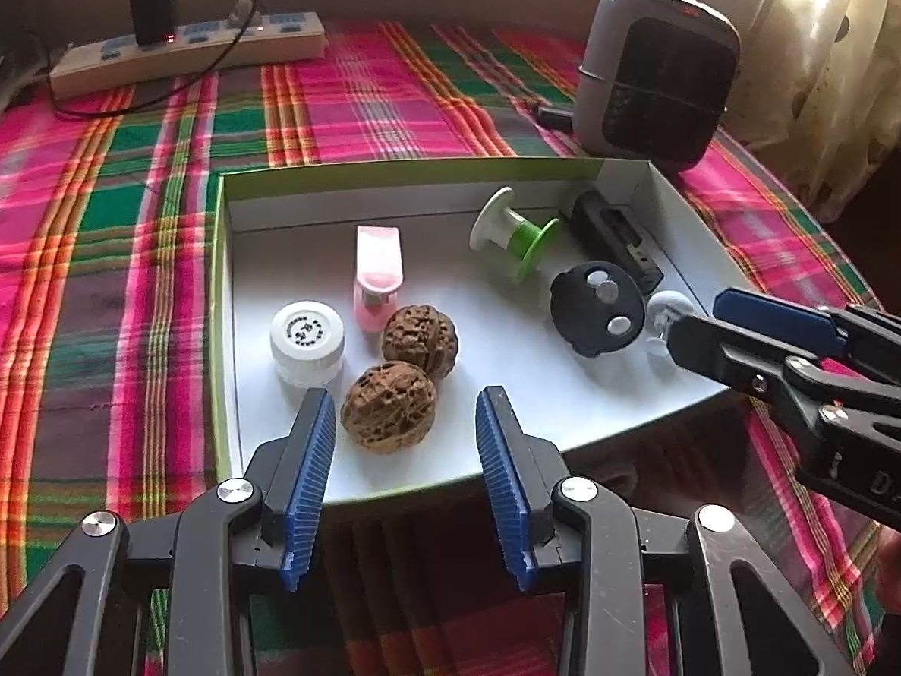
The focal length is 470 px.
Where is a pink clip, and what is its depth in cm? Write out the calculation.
Pixel: (381, 273)
Endpoints: (355, 278), (402, 280)
Span in the image = √((402 − 355)² + (280 − 278)²) = 47 px
Actual span ≈ 1.8 cm
Depth = focal length × actual span ÷ span in the image = 470 × 1.8 ÷ 47 = 18.0 cm
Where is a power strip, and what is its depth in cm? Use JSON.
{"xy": [288, 36], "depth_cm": 35.3}
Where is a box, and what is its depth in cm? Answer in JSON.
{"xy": [284, 225], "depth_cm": 22.0}
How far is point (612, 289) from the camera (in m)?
0.19
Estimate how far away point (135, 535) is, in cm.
6.6
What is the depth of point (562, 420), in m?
0.17
